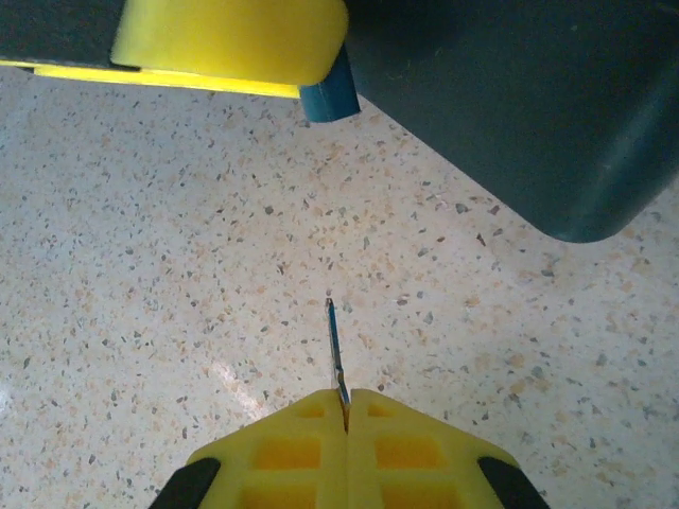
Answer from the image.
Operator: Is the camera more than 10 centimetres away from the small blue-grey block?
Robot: no
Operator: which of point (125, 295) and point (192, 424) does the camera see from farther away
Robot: point (125, 295)
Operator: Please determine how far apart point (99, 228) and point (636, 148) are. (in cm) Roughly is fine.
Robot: around 20 centimetres
